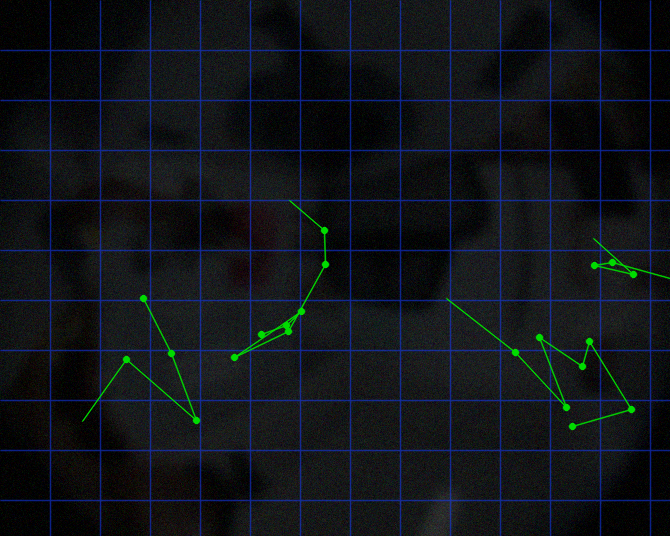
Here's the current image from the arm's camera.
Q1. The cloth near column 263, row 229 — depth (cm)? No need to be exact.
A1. 23 cm

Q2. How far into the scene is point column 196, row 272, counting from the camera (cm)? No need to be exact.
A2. 78 cm

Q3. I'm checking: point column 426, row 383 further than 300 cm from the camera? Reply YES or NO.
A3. NO

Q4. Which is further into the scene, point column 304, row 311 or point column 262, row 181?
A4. point column 304, row 311

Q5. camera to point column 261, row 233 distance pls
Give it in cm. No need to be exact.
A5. 23 cm

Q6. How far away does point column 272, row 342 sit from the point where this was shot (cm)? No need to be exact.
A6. 123 cm

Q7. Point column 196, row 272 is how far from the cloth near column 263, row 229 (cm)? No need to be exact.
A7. 92 cm

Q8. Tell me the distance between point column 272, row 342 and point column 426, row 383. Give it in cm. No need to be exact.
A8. 182 cm

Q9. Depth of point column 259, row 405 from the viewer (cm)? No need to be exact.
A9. 104 cm

